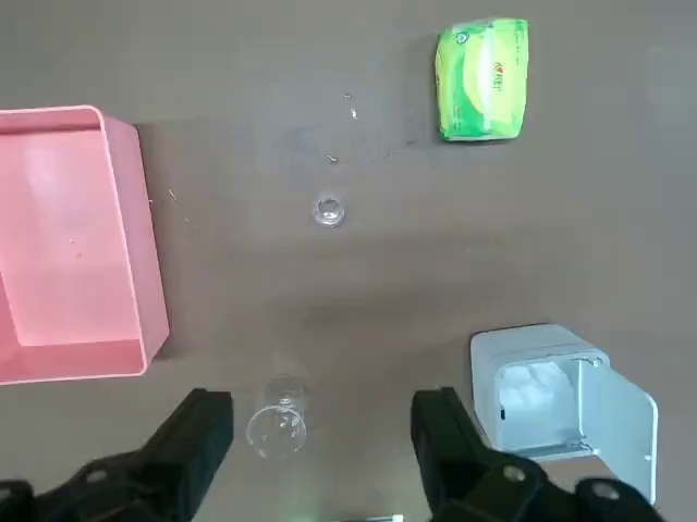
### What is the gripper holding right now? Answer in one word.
Nothing

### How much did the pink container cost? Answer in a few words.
Can't tell from the photo.

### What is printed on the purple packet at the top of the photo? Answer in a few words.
The packet is green, not purple.

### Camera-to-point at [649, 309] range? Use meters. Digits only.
0.635

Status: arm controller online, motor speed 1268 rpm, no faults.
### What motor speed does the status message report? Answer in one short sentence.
The reported motor speed is 1268 rpm.

